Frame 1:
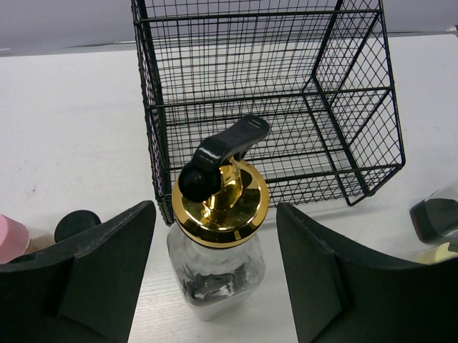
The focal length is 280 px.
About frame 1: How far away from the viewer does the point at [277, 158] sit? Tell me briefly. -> Roughly 41.5 cm from the viewpoint.
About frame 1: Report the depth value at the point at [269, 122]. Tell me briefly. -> About 44.8 cm.
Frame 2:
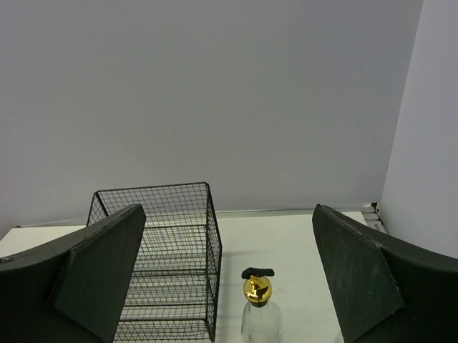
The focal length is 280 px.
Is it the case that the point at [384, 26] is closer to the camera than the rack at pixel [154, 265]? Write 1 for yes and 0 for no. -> 1
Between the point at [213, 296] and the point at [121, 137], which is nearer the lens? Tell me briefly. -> The point at [213, 296] is closest.
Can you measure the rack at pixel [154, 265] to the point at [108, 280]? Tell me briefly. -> They're about 65.3 cm apart.
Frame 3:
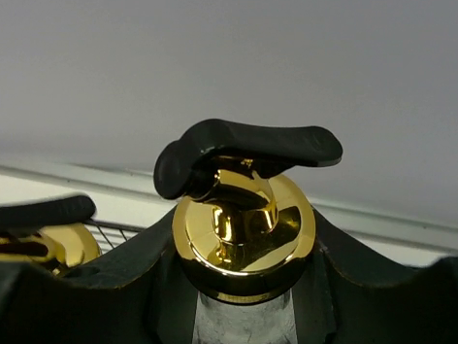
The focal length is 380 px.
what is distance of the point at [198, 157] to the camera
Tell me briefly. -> It's roughly 6.8 cm from the lens.
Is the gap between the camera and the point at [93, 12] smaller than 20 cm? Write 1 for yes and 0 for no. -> 0
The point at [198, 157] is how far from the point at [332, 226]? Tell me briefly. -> 5.3 cm or so.
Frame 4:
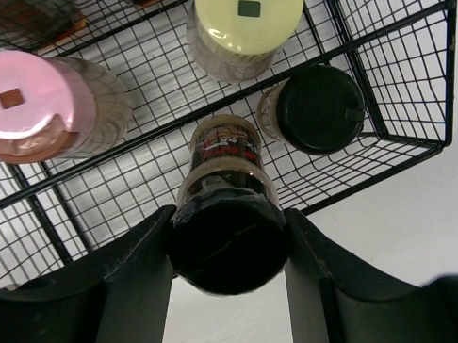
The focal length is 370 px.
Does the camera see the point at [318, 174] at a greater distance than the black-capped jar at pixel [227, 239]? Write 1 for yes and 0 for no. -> 1
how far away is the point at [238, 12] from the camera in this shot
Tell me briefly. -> 15.4 cm, roughly.
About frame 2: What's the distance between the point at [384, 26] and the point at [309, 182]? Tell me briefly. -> I get 40.2 cm.
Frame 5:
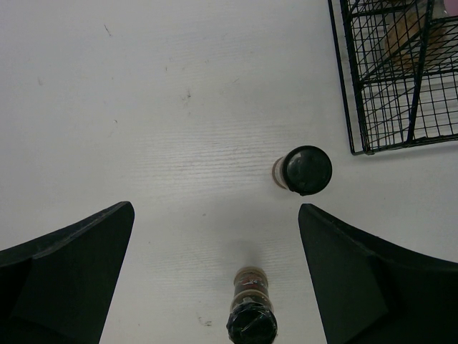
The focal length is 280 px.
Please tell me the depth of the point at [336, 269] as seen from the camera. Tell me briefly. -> About 10.1 cm.
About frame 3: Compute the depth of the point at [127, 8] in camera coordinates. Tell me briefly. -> Close to 30.2 cm.
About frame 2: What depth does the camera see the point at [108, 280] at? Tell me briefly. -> The depth is 10.7 cm.
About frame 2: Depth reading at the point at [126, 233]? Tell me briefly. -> Its depth is about 12.6 cm.
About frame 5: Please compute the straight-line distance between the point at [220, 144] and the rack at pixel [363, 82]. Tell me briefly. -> Close to 16.8 cm.
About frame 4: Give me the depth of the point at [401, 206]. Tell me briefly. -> 32.2 cm.
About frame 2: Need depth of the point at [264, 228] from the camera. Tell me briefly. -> Roughly 77.5 cm from the viewpoint.
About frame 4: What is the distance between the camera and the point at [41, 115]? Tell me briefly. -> About 15.5 cm.
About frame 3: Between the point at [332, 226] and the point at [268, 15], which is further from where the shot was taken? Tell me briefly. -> The point at [268, 15], it's more distant.
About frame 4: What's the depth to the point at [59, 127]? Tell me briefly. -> Approximately 15.6 cm.
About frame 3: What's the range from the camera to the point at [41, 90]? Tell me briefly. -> 41.3 cm from the camera.
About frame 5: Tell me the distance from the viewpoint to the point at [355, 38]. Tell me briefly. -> The depth is 32.0 cm.
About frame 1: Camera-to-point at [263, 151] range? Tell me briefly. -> Looks like 42.0 cm.
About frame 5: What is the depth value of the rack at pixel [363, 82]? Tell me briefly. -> The camera is 28.8 cm from the rack at pixel [363, 82].
